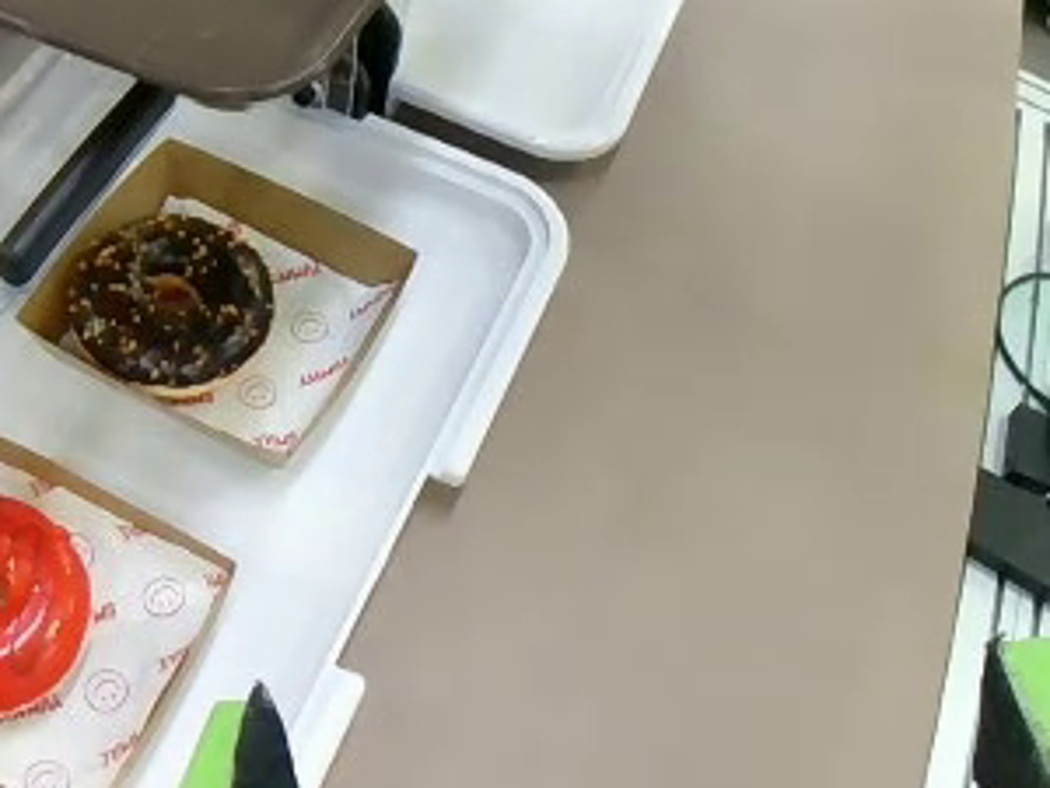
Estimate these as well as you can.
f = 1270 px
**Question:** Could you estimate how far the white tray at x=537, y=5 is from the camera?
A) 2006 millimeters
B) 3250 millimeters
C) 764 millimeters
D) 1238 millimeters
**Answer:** C)

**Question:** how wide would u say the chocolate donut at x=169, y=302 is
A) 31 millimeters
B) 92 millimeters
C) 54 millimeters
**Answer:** B)

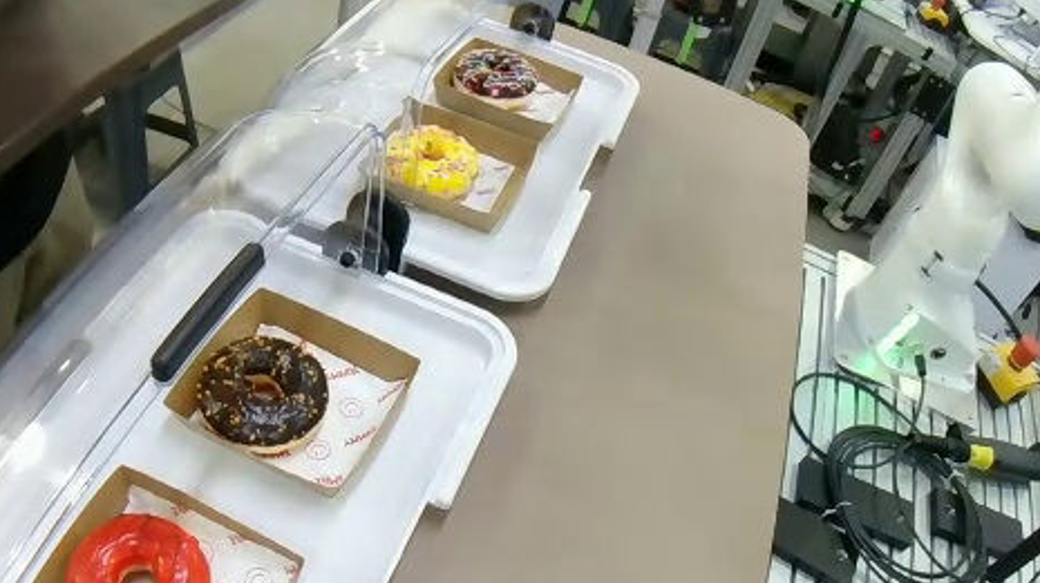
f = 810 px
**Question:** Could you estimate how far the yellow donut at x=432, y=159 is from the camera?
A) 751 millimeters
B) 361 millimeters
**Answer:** A)

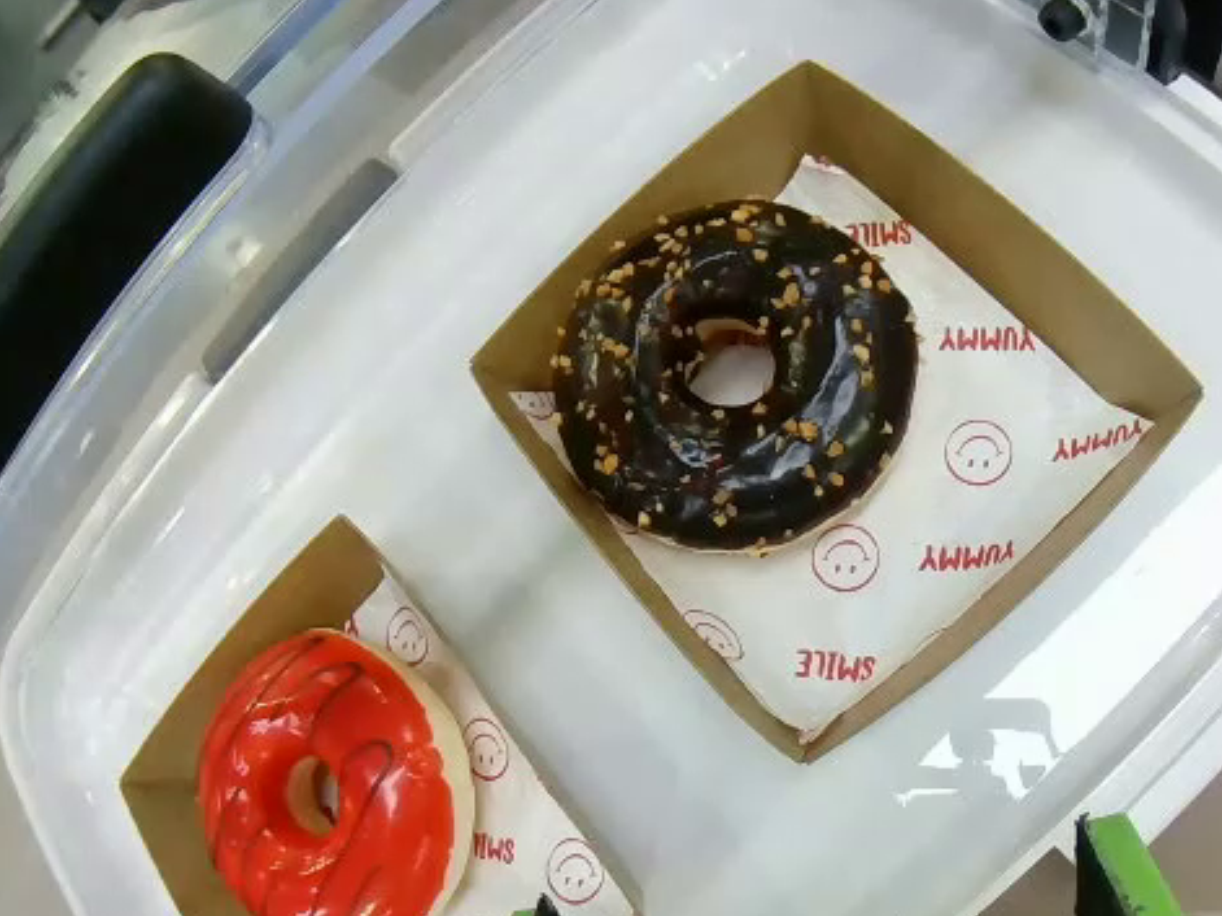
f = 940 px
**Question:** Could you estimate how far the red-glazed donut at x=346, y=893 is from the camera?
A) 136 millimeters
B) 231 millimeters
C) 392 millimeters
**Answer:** B)

